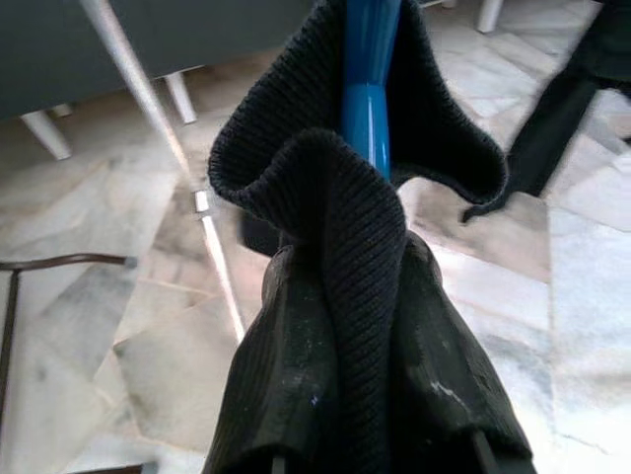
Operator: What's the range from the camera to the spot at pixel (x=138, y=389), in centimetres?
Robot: Looks like 77.4 cm.
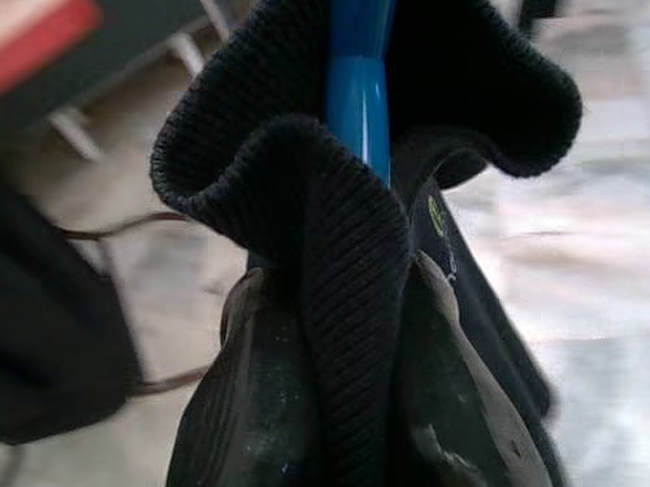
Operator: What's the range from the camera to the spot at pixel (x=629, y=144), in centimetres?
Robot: Looks like 97.2 cm.
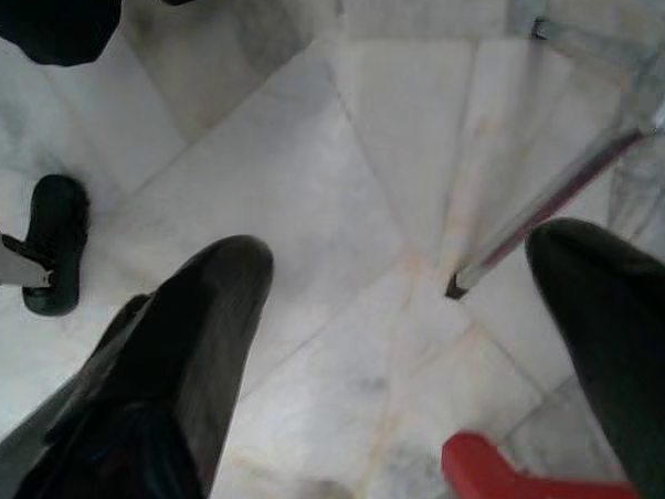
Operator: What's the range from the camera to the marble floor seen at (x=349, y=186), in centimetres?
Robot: Looks like 64.7 cm.
